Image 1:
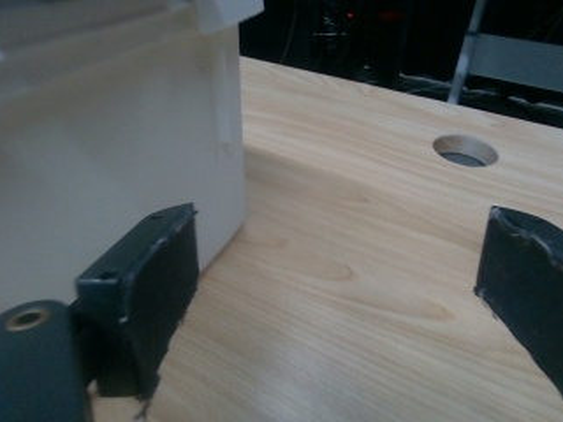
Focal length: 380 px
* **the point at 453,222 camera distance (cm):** 22.8
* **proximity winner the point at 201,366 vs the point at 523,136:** point at 201,366
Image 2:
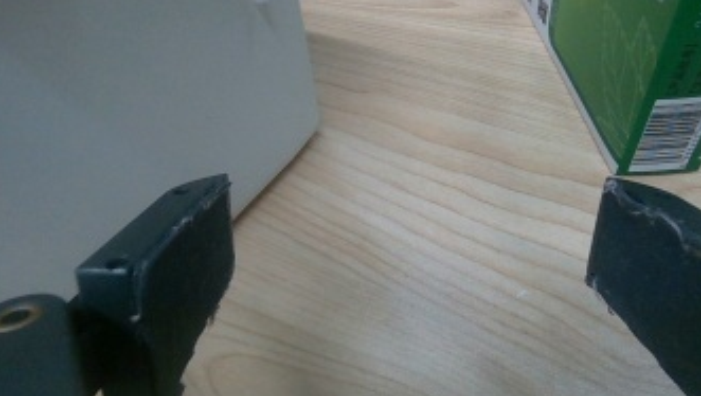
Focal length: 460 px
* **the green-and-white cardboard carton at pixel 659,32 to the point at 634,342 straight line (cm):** 8.5
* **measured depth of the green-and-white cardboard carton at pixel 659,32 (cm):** 12.2
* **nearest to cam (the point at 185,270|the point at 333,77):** point at 185,270
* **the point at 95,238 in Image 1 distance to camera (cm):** 12.3
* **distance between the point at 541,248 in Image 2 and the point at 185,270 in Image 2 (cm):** 11.0
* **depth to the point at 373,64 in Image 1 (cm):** 167.1
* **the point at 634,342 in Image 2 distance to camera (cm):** 12.1
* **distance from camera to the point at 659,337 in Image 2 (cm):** 7.3
